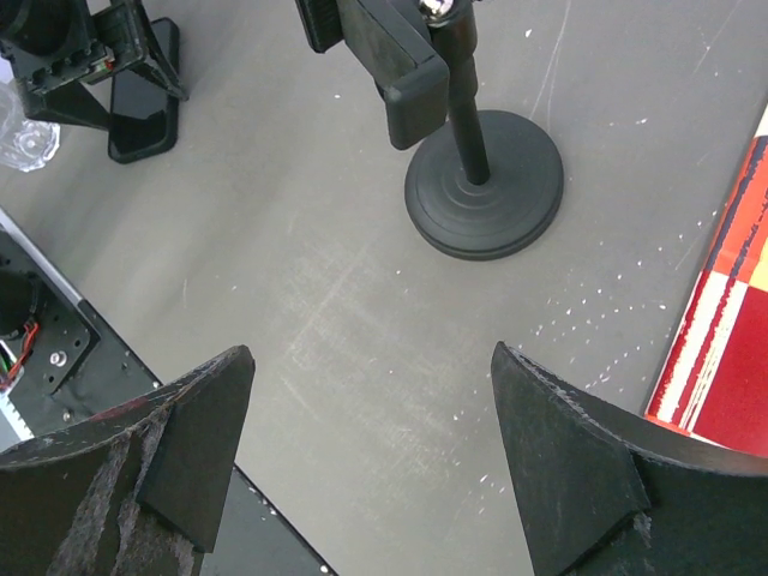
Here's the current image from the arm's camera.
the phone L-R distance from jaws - Left 22.8 cm
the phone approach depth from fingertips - 34.7 cm
